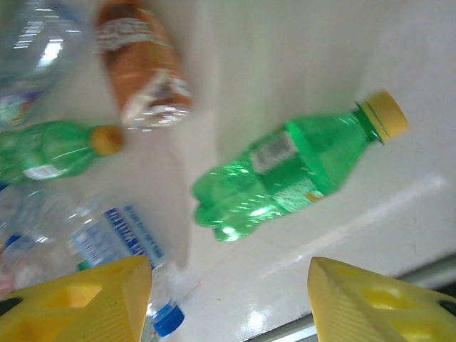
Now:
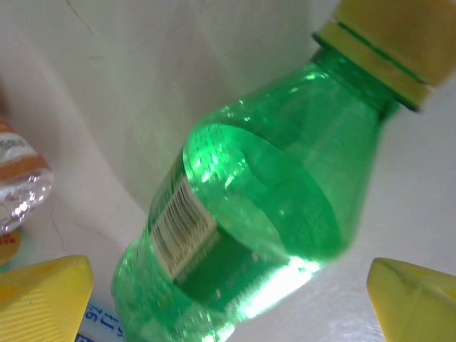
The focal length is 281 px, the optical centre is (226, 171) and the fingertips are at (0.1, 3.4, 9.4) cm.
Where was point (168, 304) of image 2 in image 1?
[248, 185]
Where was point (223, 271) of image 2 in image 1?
[285, 174]
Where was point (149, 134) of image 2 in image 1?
[252, 118]
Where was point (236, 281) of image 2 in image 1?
[289, 180]
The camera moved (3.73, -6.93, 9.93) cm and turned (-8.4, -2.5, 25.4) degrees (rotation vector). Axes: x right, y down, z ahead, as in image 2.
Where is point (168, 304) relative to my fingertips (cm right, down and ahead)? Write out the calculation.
Same point in image 1: (248, 185)
Lens distortion: small
Without the rotation = (248, 185) rotated by (8.4, 2.5, -25.4) degrees = (255, 131)
Parallax in y = 131 − 304 = -173 px
Pixels from centre = 131 − 171 = -40 px
Depth = (focal length × move down − pixels from centre × move ahead) / parallax = (281 × (-6.93) − (-40) × 9.93) / (-173) = (-1947.33 − (-397.2)) / (-173) = -1550.13 / (-173) = 9.0 cm
Right of the camera = (x − centre x) × depth / focal length = (168 − 226) × 9.0 / 281 = -1.9 cm
Down from the camera = (y − centre y) × depth / focal length = (304 − 171) × 9.0 / 281 = 4.3 cm
Offset = (right, down, depth) − fingertips = (-1.9, 4.3, 9.0) − (0.1, 3.4, 9.4) = (-2.0, 0.9, -0.4) cm
Between the fingers? yes
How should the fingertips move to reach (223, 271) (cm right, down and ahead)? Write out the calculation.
Same point in image 1: (285, 174)
Lens distortion: small
Without the rotation = (285, 174) rotated by (8.4, 2.5, -25.4) degrees = (285, 105)
Parallax in y = 105 − 271 = -166 px
Pixels from centre = 105 − 171 = -66 px
Depth = (focal length × move down − pixels from centre × move ahead) / parallax = (281 × (-6.93) − (-66) × 9.93) / (-166) = (-1947.33 − (-655.38)) / (-166) = -1291.95 / (-166) = 7.8 cm
Right of the camera = (x − centre x) × depth / focal length = (223 − 226) × 7.8 / 281 = -0.1 cm
Down from the camera = (y − centre y) × depth / focal length = (271 − 171) × 7.8 / 281 = 2.8 cm
Offset = (right, down, depth) − fingertips = (-0.1, 2.8, 7.8) − (0.1, 3.4, 9.4) = (-0.2, -0.6, -1.6) cm
Between the fingers? maybe
